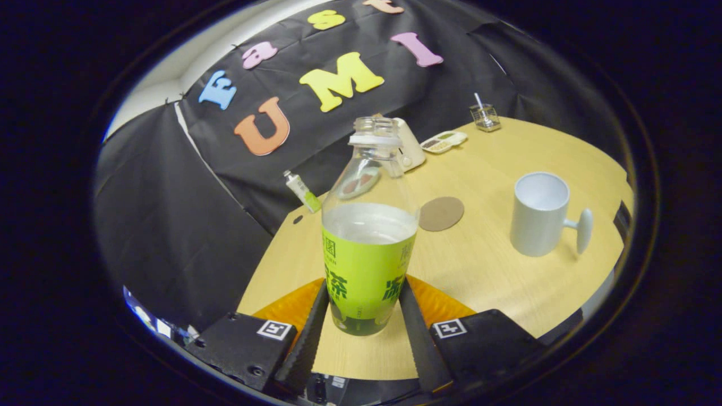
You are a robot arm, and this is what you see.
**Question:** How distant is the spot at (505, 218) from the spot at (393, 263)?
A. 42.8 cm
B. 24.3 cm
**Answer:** B

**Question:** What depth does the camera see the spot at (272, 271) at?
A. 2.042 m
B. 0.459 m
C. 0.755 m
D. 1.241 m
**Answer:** B

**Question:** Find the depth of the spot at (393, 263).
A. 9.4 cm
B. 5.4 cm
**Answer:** A

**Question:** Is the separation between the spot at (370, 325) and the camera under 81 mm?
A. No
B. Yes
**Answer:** A

